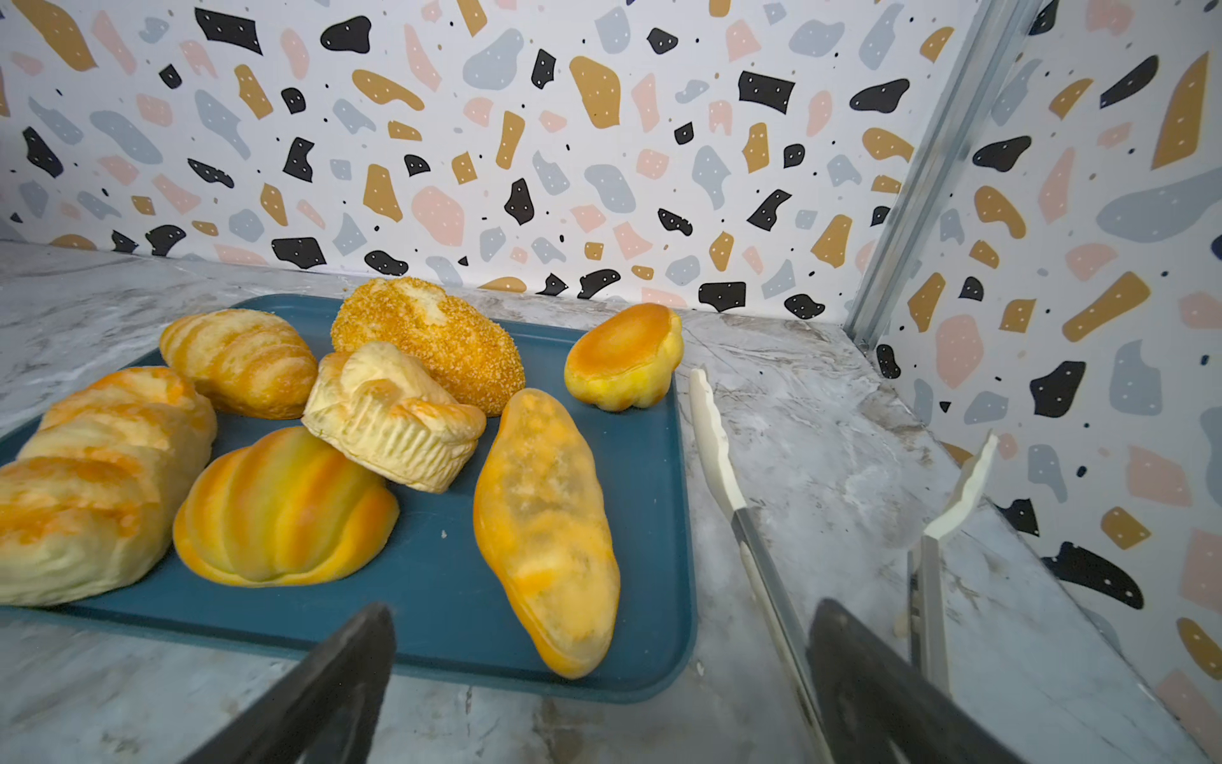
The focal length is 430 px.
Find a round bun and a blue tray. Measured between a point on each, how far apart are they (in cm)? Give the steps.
Round bun: pixel (621, 364), depth ≈ 28.4 cm
Blue tray: pixel (464, 640), depth ≈ 18.6 cm
Gap in the image plane ≈ 13.6 cm
Depth gap = 28.4 − 18.6 = 9.8 cm
Straight-line distance = √(gap in the image plane² + depth gap²) = √(13.6² + 9.8²) = 16.8 cm
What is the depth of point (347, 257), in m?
0.51
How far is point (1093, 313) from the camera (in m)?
0.30
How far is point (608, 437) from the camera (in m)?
0.29
